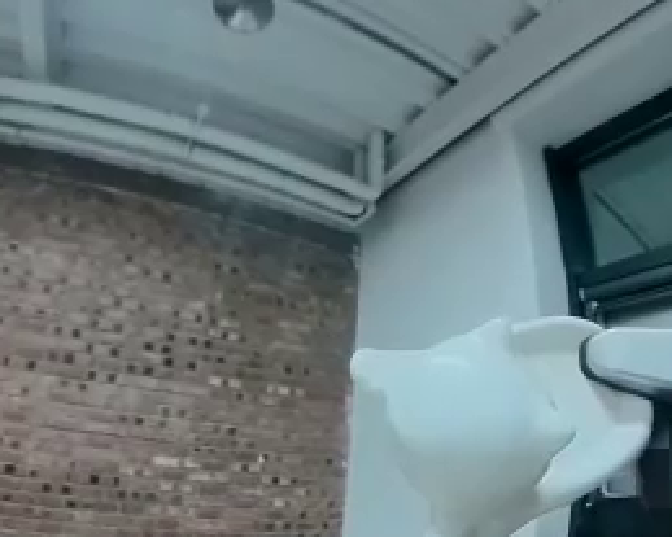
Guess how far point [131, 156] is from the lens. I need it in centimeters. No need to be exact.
Approx. 168 centimeters.

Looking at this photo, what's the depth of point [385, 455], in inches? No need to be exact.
Approx. 68 inches.

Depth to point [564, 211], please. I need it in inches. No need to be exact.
Approx. 65 inches.

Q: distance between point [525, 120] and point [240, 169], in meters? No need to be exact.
Approx. 1.25 meters.

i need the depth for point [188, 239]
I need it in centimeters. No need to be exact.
Approx. 184 centimeters.

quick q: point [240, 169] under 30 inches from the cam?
No.

